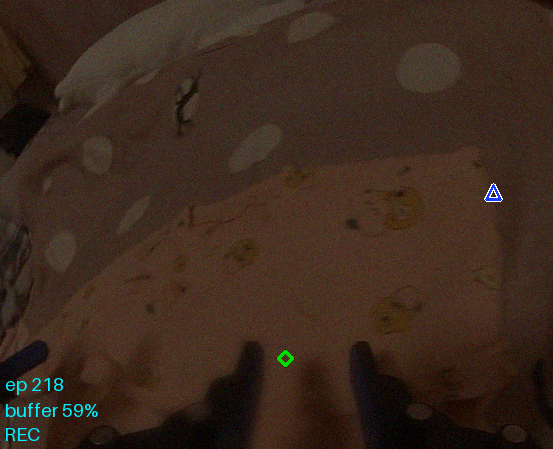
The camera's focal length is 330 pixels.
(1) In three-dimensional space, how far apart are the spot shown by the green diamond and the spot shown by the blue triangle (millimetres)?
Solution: about 144 mm
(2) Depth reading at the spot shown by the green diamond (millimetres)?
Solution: about 155 mm
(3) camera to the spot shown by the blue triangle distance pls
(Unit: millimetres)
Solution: about 151 mm
